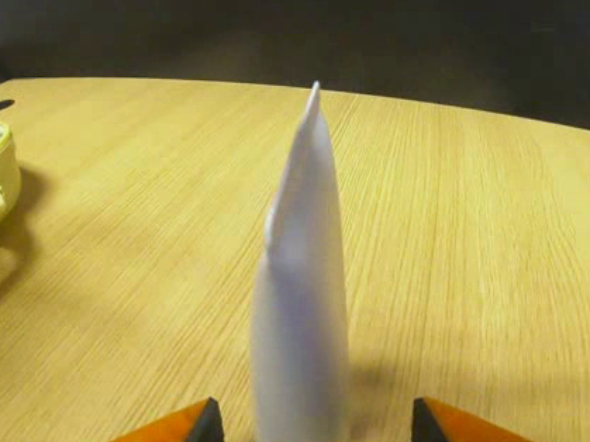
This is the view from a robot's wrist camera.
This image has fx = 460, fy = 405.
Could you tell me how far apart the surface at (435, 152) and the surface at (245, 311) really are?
roughly 24.8 cm

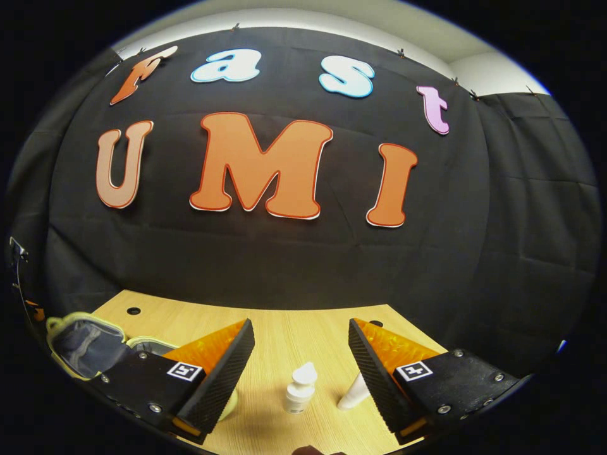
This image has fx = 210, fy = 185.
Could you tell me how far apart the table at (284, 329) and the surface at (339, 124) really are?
roughly 66.4 cm

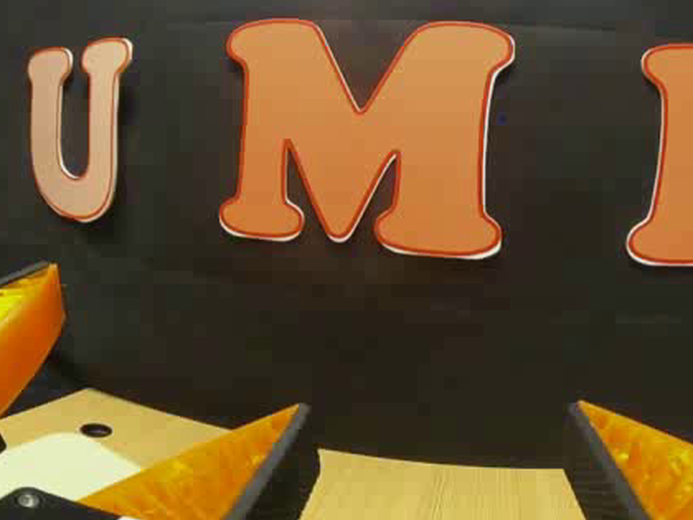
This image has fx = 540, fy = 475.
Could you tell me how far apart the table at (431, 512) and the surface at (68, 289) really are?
roughly 62.7 cm

